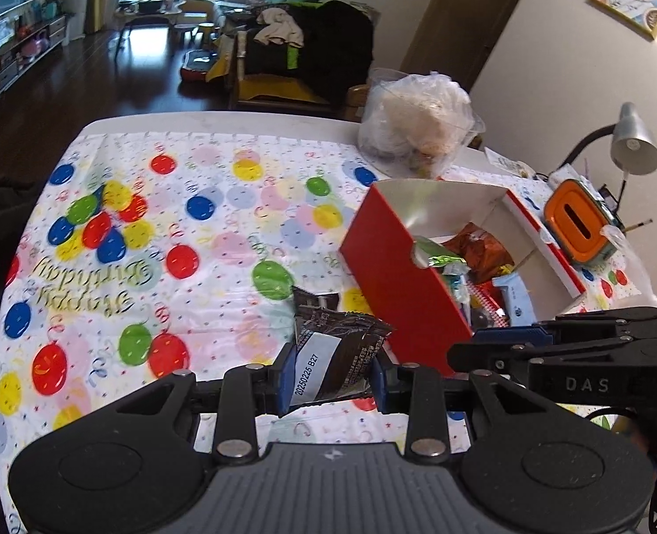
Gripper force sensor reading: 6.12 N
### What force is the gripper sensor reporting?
The gripper force sensor is reporting 6.12 N.

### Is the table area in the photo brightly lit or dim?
The table area is brightly lit.

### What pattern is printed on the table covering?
Colourful balloons and birthday lettering

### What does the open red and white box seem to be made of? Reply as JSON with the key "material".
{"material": "cardboard"}

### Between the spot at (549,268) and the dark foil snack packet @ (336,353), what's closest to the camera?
The dark foil snack packet @ (336,353).

